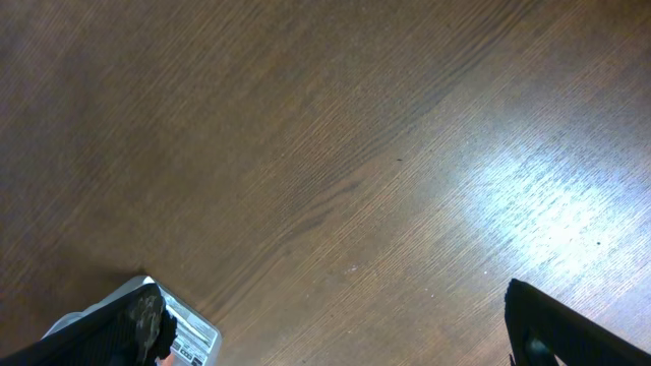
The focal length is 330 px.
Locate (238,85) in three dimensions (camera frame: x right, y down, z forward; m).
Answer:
(-0.077, -0.088, 0.302)

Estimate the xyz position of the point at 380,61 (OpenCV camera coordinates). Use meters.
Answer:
(0.053, -0.109, 0.299)

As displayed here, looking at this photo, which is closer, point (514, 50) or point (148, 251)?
point (514, 50)

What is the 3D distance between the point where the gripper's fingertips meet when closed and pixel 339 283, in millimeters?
253

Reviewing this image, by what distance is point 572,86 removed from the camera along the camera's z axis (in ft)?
1.00

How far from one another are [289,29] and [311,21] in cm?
2.1

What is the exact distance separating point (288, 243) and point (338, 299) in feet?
0.26

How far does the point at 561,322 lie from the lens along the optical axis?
70 millimetres

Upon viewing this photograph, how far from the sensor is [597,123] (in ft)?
1.02

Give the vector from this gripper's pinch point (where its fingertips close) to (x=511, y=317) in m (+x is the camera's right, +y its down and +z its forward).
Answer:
(0.050, 0.001, -0.009)

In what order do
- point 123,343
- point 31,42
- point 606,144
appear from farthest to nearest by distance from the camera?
1. point 606,144
2. point 31,42
3. point 123,343

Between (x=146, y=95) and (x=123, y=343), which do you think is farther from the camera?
(x=146, y=95)

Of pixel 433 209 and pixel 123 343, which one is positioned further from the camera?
pixel 433 209

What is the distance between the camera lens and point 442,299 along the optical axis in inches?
13.46

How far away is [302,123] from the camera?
0.31m

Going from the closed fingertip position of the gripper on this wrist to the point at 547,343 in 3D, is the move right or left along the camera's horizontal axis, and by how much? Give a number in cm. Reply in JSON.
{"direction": "right", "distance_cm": 5.1}

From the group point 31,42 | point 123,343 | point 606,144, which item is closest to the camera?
point 123,343

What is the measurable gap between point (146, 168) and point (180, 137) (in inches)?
1.77

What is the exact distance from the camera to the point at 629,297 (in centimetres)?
34.2

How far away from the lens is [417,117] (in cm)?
30.8

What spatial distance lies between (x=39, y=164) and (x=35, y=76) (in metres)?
0.08

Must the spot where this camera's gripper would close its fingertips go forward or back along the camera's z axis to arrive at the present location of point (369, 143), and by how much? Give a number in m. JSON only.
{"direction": "forward", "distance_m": 0.217}

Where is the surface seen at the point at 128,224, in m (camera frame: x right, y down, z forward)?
(-0.191, 0.042, 0.324)

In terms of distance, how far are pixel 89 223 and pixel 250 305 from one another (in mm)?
180

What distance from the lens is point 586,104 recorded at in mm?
307

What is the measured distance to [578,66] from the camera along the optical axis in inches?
11.85

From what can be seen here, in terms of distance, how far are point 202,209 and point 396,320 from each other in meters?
0.23
